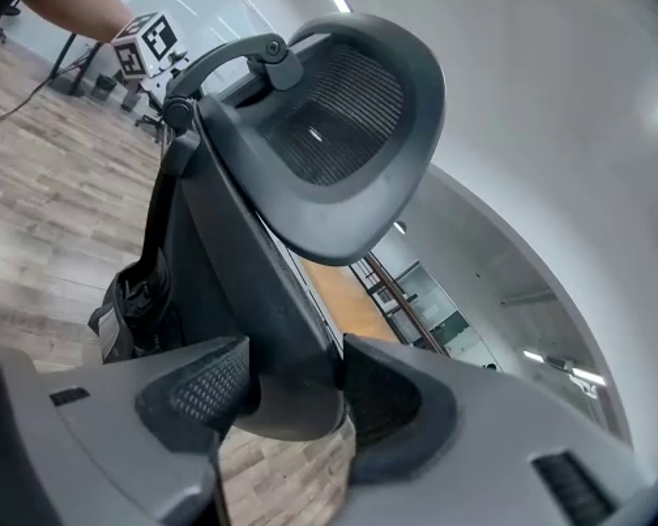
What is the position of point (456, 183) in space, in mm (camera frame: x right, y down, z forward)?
(1299, -752, 1741)

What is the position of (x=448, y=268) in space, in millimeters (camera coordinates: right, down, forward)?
(3898, 240, 6118)

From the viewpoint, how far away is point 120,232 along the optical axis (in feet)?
2.843

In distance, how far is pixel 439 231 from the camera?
18.217 ft

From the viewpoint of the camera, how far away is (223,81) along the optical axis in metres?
2.026

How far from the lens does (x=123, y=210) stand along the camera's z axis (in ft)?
3.101

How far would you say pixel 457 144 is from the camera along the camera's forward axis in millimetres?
1772

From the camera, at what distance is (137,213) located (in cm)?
107.0

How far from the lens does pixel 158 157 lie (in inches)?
63.56

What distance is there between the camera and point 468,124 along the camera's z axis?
1.754 meters

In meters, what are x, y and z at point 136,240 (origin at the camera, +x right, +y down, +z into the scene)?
(-1.310, -0.113, 0.970)

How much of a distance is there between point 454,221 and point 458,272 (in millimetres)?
1878

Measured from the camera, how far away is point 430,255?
657.4 cm
